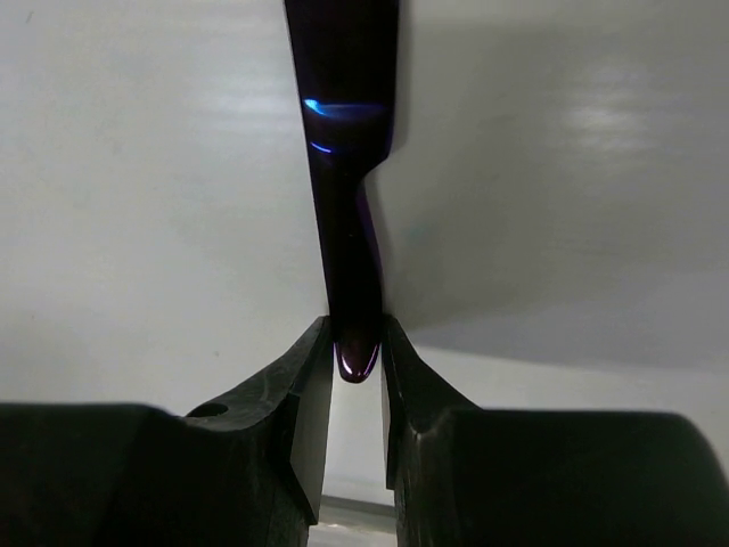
How far from point (531,196) is point (451,220)? Measure in centimeters.

1.9cm

Is point (451,220) less than 7cm away from where the picture was taken? Write 1 for yes and 0 for no.

0

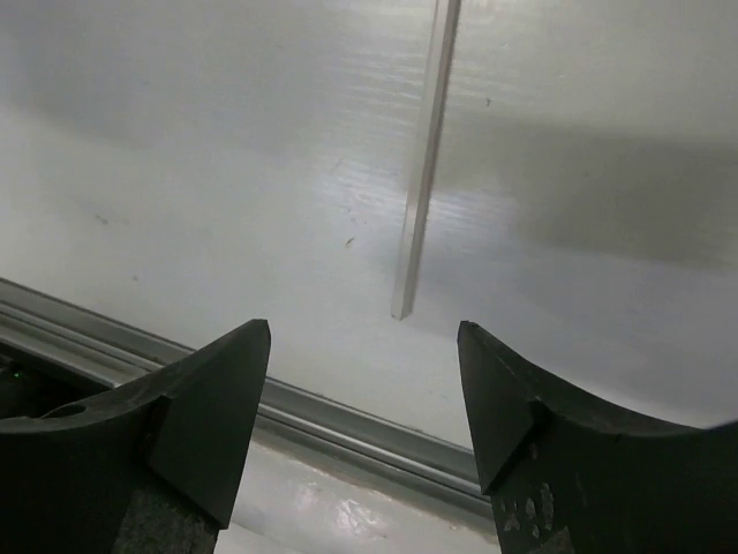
How far from point (682,241) is point (707,91)? Measure in centimeters.

4.8cm

Is point (429,321) less than 37cm away from where the picture was taken? Write 1 for yes and 0 for no.

1

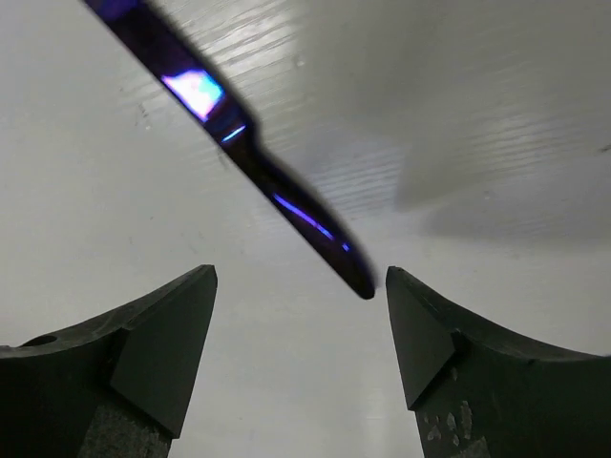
How far from point (492,236) is point (139,104)? Measure in centimeters.

15.7cm

Is point (314,309) less than 10cm away from where the picture was taken? Write 1 for yes and 0 for no.

0

